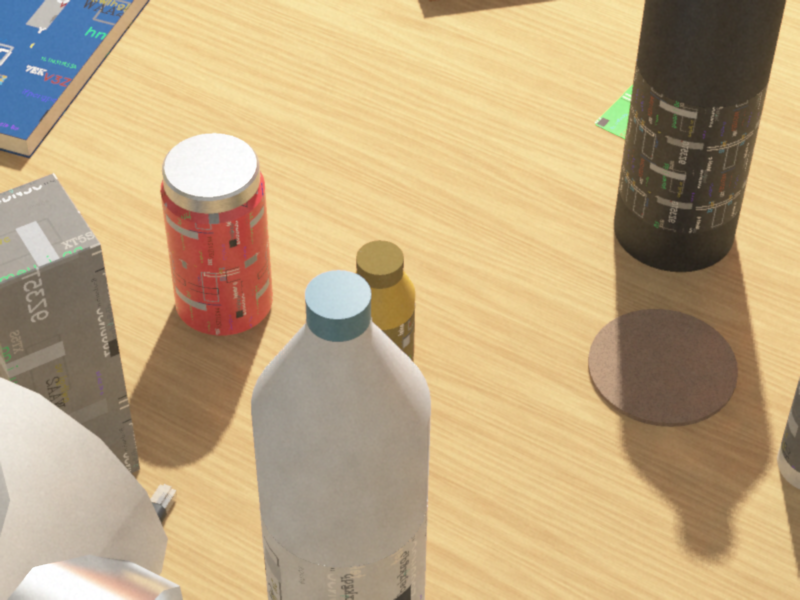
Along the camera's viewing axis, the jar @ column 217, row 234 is 1.091 m out.
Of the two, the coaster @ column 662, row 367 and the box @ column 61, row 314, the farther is the coaster.
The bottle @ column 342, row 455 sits 0.802 m from the camera.
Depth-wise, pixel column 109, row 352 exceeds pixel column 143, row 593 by 0.479 m.
